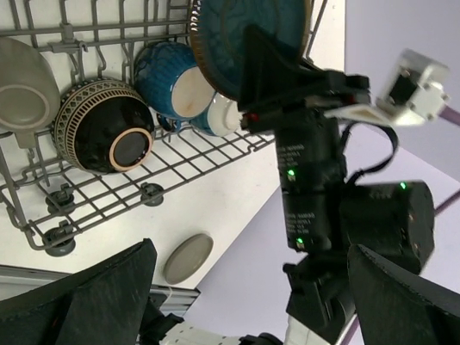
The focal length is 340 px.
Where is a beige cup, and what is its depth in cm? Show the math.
Pixel: (25, 95)
Edges: (24, 44), (24, 147)
Apparent size = 147 - 44 = 103 px
Actual size: about 8.6 cm
Distance = focal length * actual size / apparent size = 340 * 8.6 / 103 = 28.4 cm
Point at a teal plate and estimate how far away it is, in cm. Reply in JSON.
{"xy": [220, 21], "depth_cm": 33.5}
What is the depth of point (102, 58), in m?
0.350
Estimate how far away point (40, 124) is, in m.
0.284
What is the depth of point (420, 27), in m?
0.592
